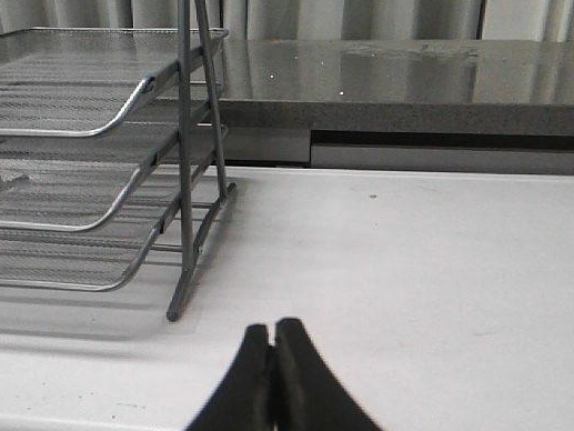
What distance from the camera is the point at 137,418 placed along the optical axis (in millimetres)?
353

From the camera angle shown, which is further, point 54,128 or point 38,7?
point 38,7

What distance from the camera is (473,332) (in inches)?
17.13

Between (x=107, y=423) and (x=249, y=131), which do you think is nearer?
(x=107, y=423)

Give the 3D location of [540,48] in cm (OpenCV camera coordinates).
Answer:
(51.0, -33.7, 113.2)

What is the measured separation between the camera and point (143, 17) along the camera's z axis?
1.319m

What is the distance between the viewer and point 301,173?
0.736m

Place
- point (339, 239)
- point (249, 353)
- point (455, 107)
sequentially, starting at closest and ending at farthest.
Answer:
point (249, 353) < point (339, 239) < point (455, 107)

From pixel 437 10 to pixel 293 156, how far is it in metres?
0.717

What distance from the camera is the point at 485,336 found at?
432 millimetres

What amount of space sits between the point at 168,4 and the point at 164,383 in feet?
3.773

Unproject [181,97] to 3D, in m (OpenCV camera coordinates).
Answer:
(-0.089, -0.100, 0.458)

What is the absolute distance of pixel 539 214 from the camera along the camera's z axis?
0.628 meters

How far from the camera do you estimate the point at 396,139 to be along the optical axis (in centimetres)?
74.2

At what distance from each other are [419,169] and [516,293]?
293 mm

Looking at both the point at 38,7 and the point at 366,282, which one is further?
the point at 38,7

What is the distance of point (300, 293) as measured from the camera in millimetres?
482

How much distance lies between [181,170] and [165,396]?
188 millimetres

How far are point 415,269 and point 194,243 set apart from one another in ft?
0.695

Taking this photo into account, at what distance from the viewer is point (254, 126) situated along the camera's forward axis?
737mm

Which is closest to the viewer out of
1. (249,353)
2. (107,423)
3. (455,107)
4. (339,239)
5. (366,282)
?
(249,353)

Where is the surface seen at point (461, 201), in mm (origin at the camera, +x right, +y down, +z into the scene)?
(206, -16, 658)

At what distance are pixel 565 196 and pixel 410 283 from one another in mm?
295
